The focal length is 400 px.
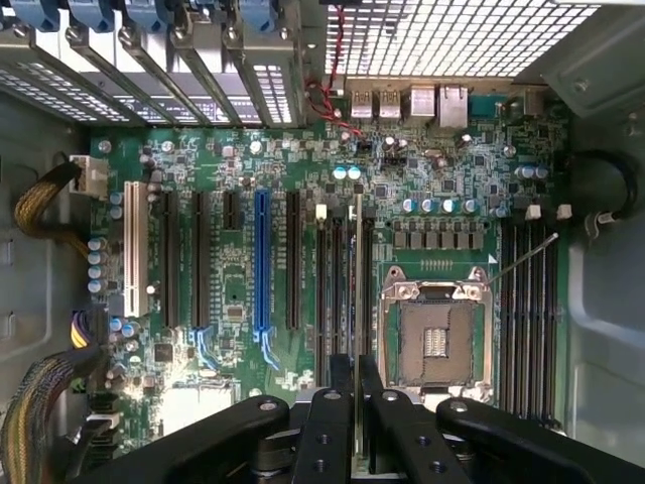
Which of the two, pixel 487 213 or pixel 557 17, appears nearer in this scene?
pixel 557 17

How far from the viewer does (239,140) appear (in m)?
0.26

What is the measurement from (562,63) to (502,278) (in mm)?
132

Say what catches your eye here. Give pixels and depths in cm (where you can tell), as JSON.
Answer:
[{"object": "processor socket", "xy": [438, 338], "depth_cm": 26.5}, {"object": "ram", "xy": [355, 273]}]

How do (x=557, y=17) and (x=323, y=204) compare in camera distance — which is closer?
(x=557, y=17)

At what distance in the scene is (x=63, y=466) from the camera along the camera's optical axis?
0.22 metres

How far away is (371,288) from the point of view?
26.2 centimetres

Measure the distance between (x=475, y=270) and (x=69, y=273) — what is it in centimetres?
26.4

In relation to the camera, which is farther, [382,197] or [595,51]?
[382,197]

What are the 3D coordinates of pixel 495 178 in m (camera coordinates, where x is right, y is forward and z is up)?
(0.117, 0.266, 0.046)

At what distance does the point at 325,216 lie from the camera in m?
0.25

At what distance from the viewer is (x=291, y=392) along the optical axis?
0.27 metres

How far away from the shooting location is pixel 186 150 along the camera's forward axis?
26.3cm

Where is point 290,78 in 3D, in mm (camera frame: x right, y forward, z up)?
(-14, 183, 78)

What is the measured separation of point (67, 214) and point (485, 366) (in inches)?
11.44

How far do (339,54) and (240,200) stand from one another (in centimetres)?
11.3

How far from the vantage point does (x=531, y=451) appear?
8.3 cm

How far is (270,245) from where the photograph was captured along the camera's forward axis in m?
0.26
